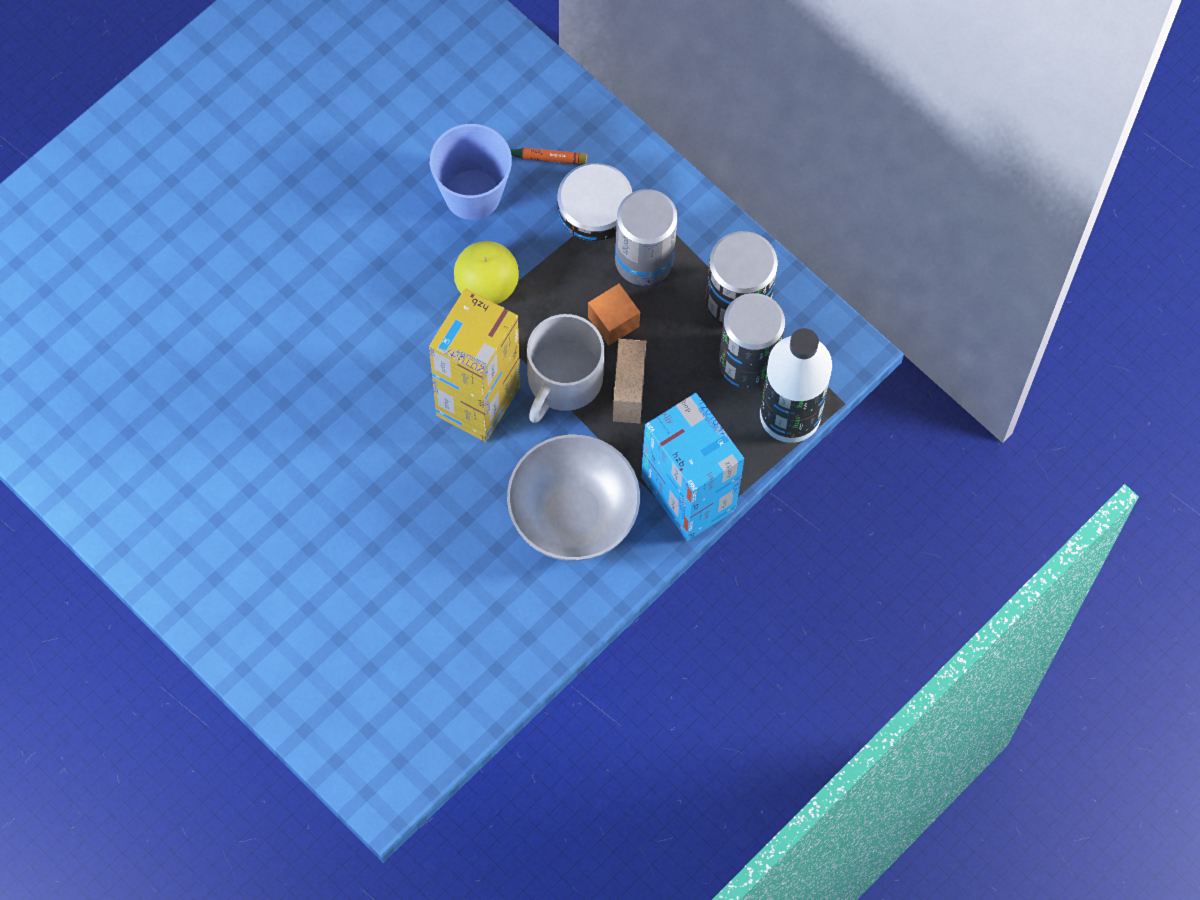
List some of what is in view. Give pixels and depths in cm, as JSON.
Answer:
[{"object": "box", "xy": [629, 381], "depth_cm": 335.0}, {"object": "can", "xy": [645, 237], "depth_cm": 334.7}]

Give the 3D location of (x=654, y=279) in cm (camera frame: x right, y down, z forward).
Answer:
(6.1, -19.1, 344.3)

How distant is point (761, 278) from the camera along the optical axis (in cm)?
334.5

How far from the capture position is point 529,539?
3.32 m

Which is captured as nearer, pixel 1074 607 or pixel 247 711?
pixel 247 711

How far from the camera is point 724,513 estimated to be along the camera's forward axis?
3.35 meters

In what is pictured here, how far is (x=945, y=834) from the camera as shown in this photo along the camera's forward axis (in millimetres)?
4161

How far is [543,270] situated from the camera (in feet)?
11.37

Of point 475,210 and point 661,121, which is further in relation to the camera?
point 661,121

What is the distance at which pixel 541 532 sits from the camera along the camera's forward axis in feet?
10.99

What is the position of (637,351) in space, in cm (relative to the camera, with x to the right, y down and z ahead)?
(4.1, -10.8, 336.2)

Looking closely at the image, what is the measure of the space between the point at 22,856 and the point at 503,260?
1.25m

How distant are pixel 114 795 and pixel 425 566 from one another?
1.01 metres

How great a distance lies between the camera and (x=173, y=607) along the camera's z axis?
10.901 ft

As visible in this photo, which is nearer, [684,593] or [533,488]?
[533,488]

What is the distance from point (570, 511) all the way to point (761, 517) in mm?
989

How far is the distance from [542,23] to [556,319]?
131.3 cm

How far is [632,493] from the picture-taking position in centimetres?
334.1
